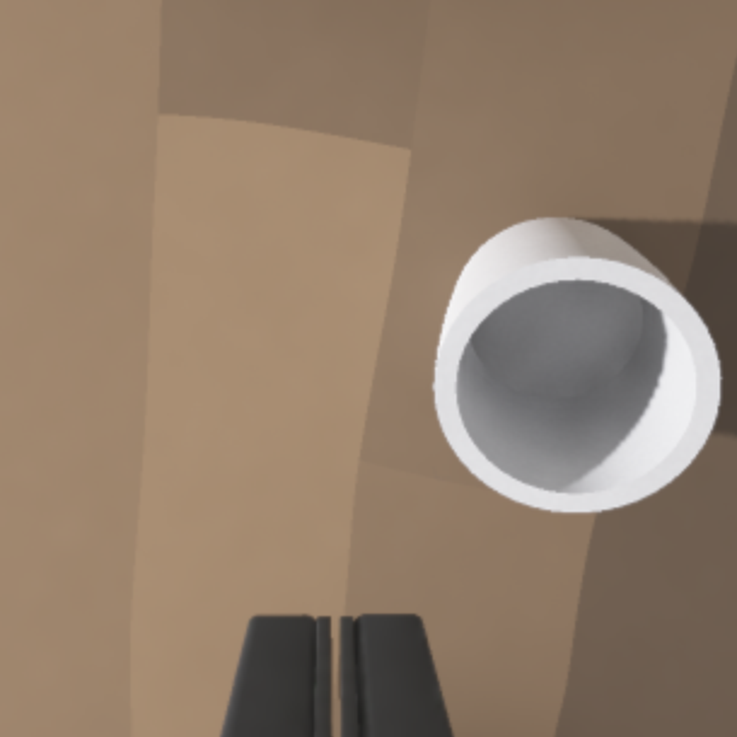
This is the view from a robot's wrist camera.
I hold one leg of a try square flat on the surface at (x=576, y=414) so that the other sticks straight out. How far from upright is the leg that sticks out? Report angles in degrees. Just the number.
86
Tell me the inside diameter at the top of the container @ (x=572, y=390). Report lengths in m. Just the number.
0.030
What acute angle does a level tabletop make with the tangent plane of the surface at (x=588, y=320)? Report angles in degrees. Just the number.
0
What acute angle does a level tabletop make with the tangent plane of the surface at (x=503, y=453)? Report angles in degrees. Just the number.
89
